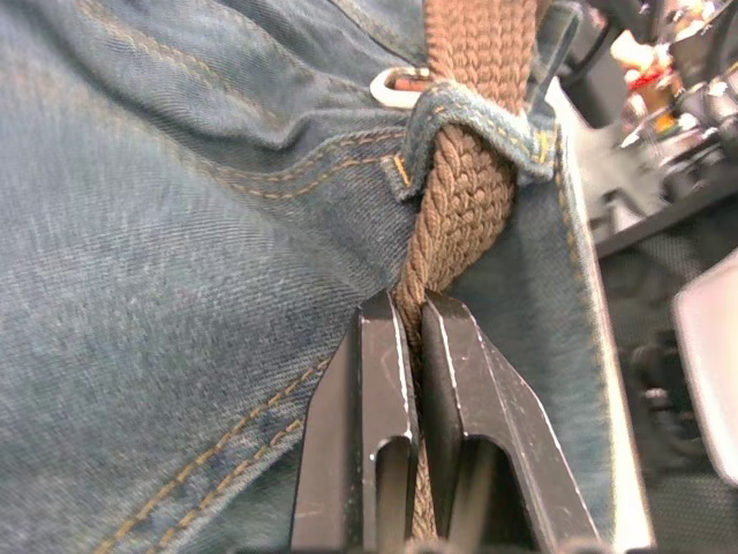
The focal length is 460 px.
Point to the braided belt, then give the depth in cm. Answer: (468, 191), 9.3 centimetres
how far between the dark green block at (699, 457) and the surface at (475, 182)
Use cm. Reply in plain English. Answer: There isn't a dark green block in this view.
